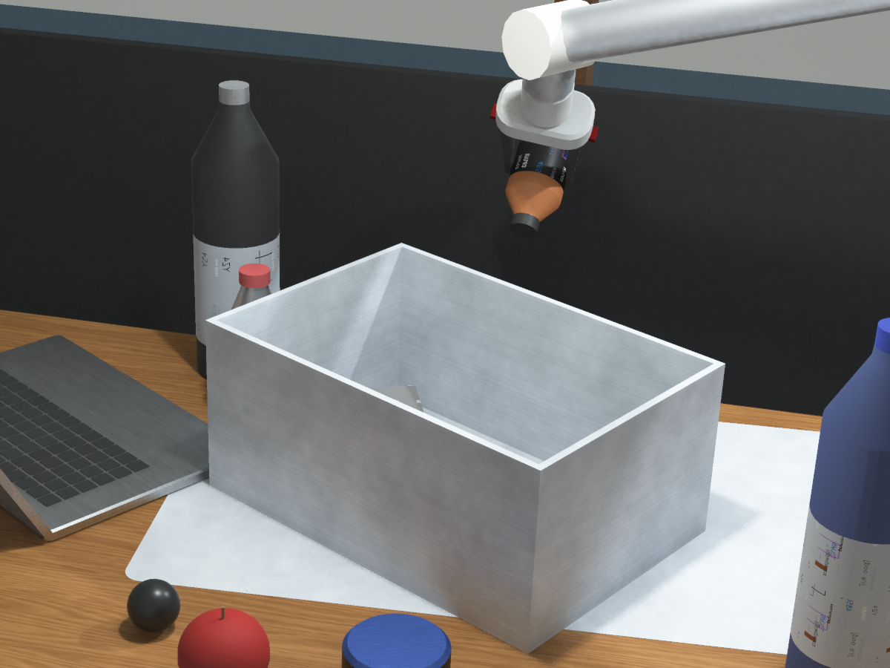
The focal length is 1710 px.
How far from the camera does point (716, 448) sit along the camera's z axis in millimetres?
1699

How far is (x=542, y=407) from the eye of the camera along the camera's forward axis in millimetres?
1637

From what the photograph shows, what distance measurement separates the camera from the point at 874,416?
1228 millimetres

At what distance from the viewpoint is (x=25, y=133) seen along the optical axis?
2.088 metres

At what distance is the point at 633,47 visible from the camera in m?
1.550

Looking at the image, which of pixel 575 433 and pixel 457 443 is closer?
pixel 457 443

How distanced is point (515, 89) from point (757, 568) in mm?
544

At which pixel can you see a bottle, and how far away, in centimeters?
(232, 208), 169.8 centimeters

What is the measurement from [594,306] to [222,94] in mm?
559

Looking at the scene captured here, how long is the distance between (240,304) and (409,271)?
0.569 ft

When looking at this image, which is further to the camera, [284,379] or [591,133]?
[591,133]

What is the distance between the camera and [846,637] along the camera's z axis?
4.248 ft

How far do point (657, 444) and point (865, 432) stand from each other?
0.243 m

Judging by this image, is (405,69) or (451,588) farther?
(405,69)

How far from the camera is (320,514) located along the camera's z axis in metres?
1.502

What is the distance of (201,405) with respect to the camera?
1742 millimetres

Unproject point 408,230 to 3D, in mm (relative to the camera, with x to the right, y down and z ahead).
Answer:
(-44, -123, 2033)

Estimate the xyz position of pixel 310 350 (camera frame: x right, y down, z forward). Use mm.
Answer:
(-129, 16, 1640)
